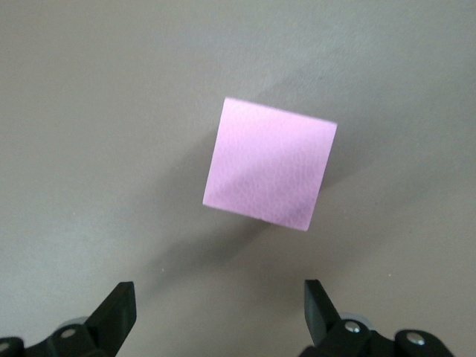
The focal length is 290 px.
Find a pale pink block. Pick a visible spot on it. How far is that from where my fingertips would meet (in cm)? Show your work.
Where the fingertips would meet: pixel (220, 284), depth ≈ 16.4 cm
Pale pink block: pixel (271, 152), depth ≈ 15.5 cm
Ahead = object depth - fingertip depth = 15.5 - 16.4 = -0.9 cm
Right of the fingertips ≈ 2.8 cm
Down from the fingertips ≈ -7.4 cm
Straight-line distance = √(ahead² + right² + down²) = √((-0.9)² + 2.8² + (-7.4)²) = 8.0 cm
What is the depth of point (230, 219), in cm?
22.6
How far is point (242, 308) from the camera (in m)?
0.237
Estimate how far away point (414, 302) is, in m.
0.222
